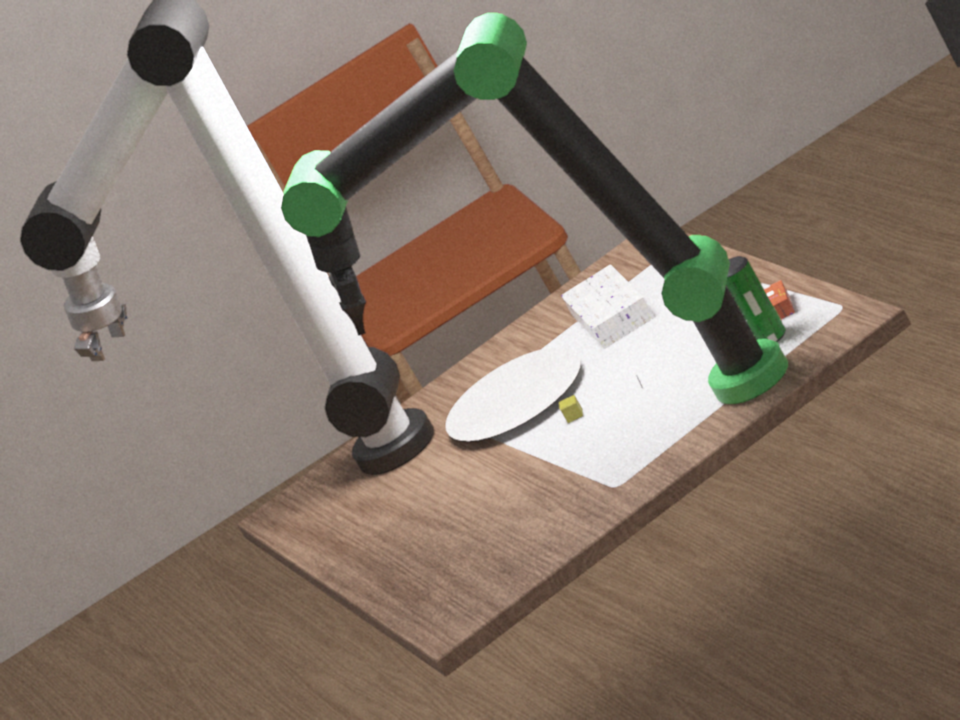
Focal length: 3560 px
Give me the range from the camera to the box @ 607,306. Answer in meters. Digits only. 5.49
Please report the distance between the lens and the block @ 571,409. Answer in meters. Digits only. 5.30
How far is pixel 599,663 beyond the can @ 753,300 as seen from the camera? Answer in meters. Digits only. 1.18
Depth reading at pixel 425,526? Answer in meters. Digits only. 5.26
Distance of the plate @ 512,393 from the lens? Answer in meters. Digits only. 5.49
Can you see whether pixel 496,490 or pixel 451,299 is farther from the camera? pixel 451,299
How far away does pixel 365,454 sit from the point where this was shot? Answer in meters. Digits only. 5.50
